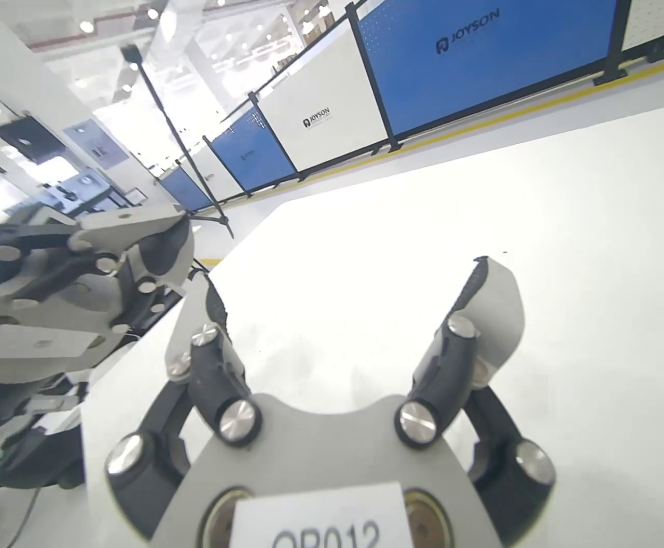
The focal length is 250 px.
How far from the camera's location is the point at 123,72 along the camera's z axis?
4.473 m

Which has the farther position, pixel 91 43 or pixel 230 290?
pixel 91 43

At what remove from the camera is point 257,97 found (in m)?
2.556

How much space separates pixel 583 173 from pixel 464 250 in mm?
142

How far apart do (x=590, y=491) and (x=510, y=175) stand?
0.983 ft

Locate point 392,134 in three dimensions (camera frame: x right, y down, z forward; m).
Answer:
(0.553, -1.247, 2.291)

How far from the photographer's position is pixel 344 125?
2.397 metres

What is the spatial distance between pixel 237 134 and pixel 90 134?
292.4cm

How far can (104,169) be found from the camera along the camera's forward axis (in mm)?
3987

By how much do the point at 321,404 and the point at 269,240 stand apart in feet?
1.259

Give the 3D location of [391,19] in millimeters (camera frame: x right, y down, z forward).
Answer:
(402, -1759, 1701)

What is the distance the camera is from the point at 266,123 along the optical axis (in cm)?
274.8

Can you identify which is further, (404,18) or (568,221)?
(404,18)

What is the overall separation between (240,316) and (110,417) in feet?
0.719

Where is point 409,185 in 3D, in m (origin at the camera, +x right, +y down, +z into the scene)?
(0.124, -0.129, 0.398)

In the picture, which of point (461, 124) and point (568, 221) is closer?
point (568, 221)

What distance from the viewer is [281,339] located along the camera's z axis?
27.8 centimetres

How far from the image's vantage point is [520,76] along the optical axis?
1.643 metres

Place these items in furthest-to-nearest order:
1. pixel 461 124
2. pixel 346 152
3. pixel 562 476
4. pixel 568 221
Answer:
pixel 346 152, pixel 461 124, pixel 568 221, pixel 562 476

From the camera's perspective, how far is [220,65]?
4.793 meters

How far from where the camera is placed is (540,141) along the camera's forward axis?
30.8 cm

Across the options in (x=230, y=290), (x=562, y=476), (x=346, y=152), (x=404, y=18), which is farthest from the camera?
(x=346, y=152)

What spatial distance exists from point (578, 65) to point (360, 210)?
2.162m
